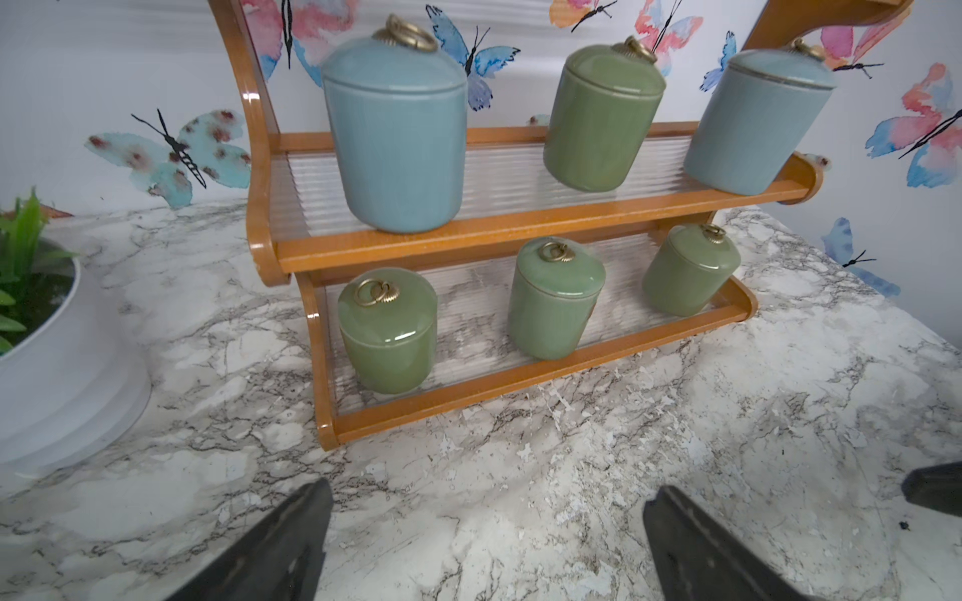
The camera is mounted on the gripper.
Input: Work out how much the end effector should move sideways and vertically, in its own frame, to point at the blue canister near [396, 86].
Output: Left: 4.1 cm; up: 10.2 cm.
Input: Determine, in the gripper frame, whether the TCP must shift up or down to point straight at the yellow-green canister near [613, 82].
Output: Up.
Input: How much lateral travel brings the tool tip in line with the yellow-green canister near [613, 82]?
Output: Right: 8.5 cm.
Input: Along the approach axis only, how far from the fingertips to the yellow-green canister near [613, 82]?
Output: 20.2 cm.
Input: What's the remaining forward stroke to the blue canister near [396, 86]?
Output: 11.8 cm.
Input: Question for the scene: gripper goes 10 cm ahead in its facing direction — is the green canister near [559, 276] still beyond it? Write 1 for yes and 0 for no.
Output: 1
